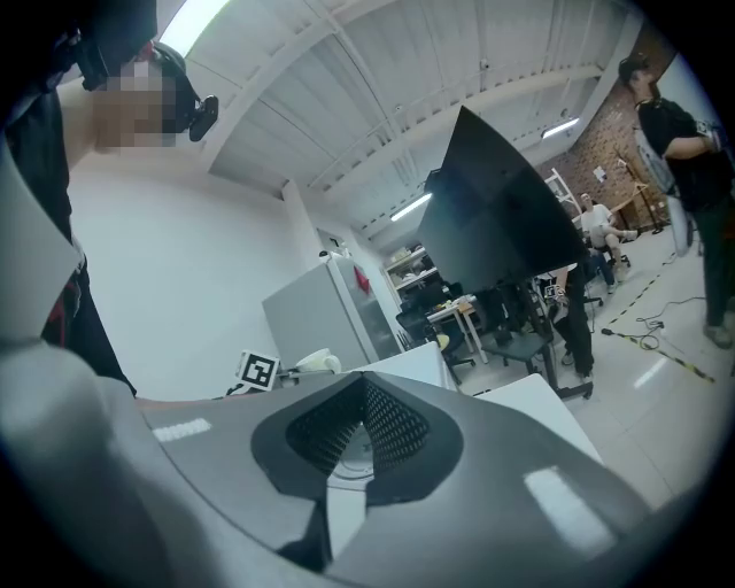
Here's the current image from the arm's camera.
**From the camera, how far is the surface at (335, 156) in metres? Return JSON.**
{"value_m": 1.77}

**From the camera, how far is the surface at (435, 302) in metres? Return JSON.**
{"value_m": 2.84}

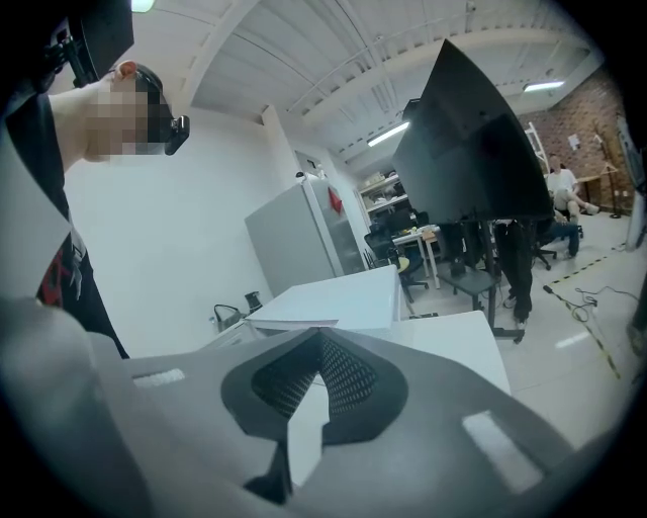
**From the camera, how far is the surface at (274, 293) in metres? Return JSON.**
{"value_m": 1.04}

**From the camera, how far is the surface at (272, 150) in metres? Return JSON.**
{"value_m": 1.50}

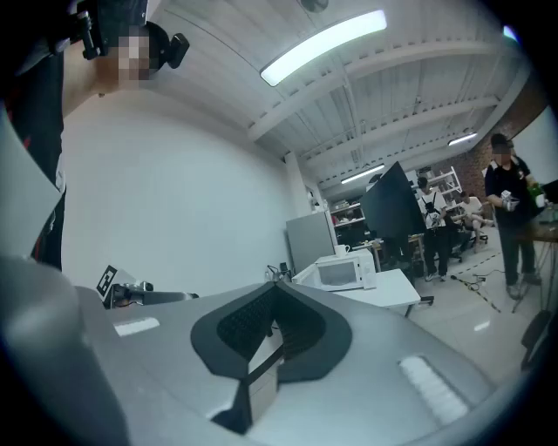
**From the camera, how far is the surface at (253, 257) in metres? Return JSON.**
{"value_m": 1.26}

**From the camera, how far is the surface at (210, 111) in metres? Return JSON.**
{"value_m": 1.28}

